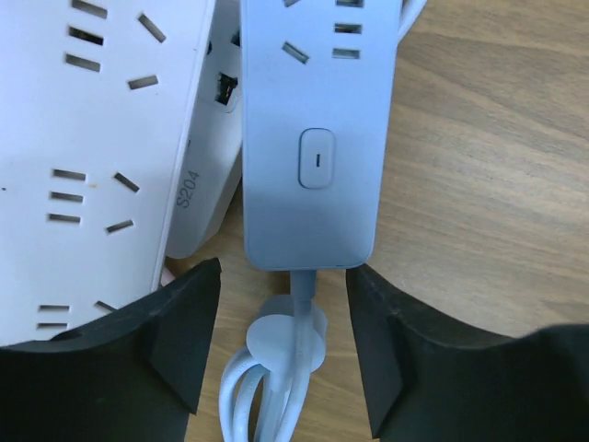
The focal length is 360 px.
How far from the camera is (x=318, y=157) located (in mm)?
108

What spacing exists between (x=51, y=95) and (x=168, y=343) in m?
0.07

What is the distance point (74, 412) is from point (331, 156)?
0.279 ft

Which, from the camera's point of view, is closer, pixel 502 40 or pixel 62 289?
pixel 62 289

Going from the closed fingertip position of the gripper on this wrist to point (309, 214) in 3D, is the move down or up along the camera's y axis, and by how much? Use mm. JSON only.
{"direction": "up", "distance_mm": 20}

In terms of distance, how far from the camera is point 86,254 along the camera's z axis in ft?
0.36

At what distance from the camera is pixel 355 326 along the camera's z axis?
12.9 centimetres

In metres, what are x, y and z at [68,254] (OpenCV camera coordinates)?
(-0.069, 0.009, 0.107)

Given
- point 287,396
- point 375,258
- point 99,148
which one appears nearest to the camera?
point 99,148

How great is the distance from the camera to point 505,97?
0.15 meters

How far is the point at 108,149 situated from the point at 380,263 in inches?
5.19

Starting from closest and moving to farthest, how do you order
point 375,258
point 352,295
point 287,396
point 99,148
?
point 99,148
point 352,295
point 287,396
point 375,258

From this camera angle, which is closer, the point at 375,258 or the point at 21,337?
the point at 21,337

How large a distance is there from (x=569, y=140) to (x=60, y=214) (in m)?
0.20

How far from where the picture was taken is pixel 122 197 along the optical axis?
107 millimetres

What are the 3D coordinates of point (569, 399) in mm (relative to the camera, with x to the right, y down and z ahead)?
(26, 16, 34)

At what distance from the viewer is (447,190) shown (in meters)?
0.17

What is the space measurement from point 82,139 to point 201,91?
0.04m

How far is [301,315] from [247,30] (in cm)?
9.6

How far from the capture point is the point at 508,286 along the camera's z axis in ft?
0.59

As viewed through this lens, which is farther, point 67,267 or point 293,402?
point 293,402

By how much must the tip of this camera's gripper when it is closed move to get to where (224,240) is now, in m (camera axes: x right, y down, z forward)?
(-0.032, -0.009, 0.036)

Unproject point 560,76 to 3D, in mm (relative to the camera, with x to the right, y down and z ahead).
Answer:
(110, -63, 149)

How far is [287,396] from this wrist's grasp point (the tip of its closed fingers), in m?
0.06

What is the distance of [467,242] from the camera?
175 mm

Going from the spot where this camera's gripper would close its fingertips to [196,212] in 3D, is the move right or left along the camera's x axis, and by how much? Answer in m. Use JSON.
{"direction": "left", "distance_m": 0.033}

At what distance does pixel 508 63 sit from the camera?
0.490 ft
